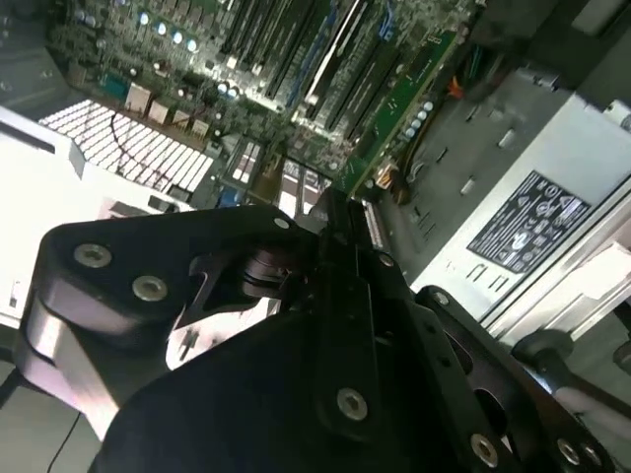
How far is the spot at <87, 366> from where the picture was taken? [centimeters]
About 6.7 cm.
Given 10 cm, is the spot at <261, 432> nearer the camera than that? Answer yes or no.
Yes.
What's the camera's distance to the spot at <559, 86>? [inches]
About 8.7 in.
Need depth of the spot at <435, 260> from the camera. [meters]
About 0.267 m.
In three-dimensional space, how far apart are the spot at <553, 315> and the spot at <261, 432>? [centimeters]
About 56.2 cm.
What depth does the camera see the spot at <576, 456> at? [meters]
About 0.081 m.
